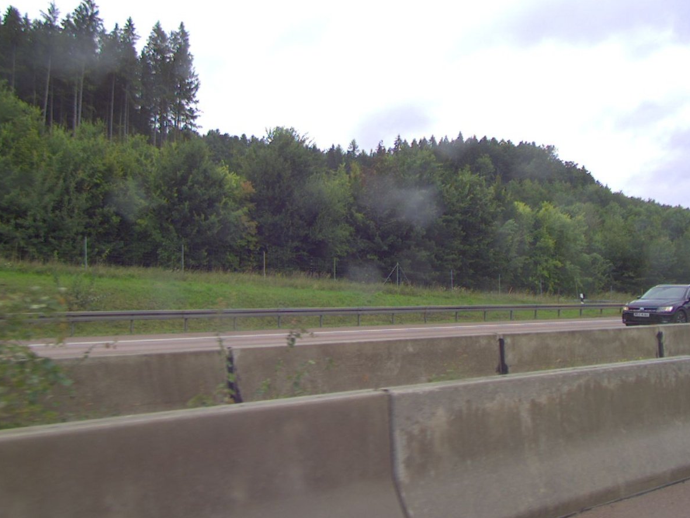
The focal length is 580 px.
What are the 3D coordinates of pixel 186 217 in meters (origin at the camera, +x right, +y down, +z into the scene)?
(-10.34, -2.63, 36.78)

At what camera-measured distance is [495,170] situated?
2270 inches

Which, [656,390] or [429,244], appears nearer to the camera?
[656,390]

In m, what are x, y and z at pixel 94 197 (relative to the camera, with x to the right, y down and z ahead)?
(-14.65, -3.45, 32.58)

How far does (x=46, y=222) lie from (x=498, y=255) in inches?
1452

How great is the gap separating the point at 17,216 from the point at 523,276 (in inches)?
1677

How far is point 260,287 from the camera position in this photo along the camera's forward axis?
3010 cm

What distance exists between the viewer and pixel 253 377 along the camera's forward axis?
16.9 feet

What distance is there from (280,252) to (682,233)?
64.8 meters

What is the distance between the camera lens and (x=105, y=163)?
3372 centimetres

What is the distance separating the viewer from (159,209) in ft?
116

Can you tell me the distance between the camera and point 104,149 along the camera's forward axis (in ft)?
111

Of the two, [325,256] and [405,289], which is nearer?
[405,289]

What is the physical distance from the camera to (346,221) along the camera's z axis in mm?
42642

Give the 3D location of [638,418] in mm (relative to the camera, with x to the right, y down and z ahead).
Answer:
(2245, 1179, 4616)

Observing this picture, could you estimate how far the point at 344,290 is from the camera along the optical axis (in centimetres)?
3273

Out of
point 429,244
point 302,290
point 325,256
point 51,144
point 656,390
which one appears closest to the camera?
point 656,390

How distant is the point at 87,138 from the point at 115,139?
1.78 m

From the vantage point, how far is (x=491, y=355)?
698cm

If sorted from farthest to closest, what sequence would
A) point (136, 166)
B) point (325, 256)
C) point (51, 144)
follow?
1. point (325, 256)
2. point (136, 166)
3. point (51, 144)

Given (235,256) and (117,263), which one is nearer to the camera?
(117,263)

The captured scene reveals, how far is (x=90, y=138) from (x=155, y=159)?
4352 millimetres

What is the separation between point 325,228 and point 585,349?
31661 mm
